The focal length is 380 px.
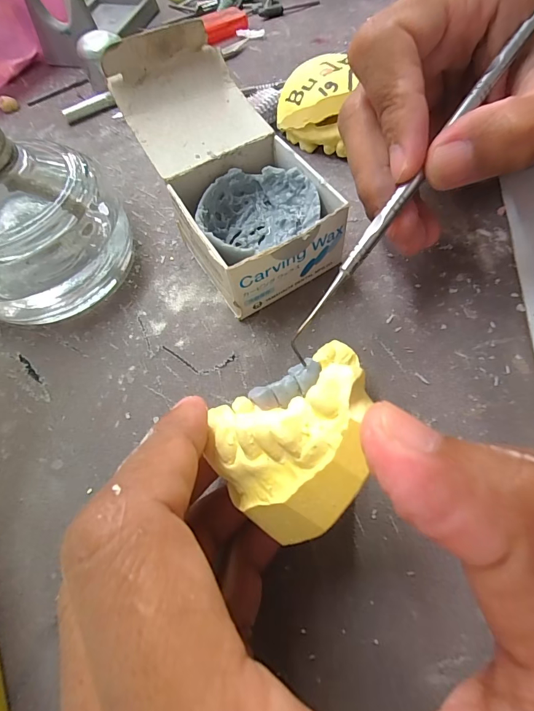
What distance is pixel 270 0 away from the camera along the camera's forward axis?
0.916ft

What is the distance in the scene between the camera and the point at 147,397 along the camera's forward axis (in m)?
0.147

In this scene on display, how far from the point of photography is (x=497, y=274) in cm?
15.8

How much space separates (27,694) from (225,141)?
19.3 cm

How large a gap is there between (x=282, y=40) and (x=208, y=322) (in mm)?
238

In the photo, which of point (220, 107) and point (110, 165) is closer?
point (220, 107)

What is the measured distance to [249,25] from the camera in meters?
0.257

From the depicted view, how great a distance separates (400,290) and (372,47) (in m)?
0.088

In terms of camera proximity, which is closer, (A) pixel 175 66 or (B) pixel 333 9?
(A) pixel 175 66

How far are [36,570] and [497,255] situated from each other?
210 millimetres

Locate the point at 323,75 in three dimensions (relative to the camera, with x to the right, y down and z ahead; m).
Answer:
(0.029, -0.141, 0.174)

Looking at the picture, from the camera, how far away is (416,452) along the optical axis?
6.2 cm

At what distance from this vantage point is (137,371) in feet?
0.498

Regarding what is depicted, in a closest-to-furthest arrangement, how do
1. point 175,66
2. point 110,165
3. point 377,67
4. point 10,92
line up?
1. point 377,67
2. point 175,66
3. point 110,165
4. point 10,92

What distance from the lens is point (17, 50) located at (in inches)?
9.98

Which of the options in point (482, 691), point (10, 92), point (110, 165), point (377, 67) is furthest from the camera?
point (10, 92)

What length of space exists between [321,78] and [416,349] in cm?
14.2

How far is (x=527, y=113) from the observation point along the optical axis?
0.100 metres

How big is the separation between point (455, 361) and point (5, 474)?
6.65 inches

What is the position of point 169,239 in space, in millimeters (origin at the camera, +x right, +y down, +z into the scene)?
(-47, -58, 179)

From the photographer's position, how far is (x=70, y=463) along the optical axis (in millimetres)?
139

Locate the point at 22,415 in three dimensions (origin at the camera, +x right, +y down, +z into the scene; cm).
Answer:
(-9.3, 2.2, 14.8)

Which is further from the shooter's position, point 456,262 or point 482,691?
point 456,262
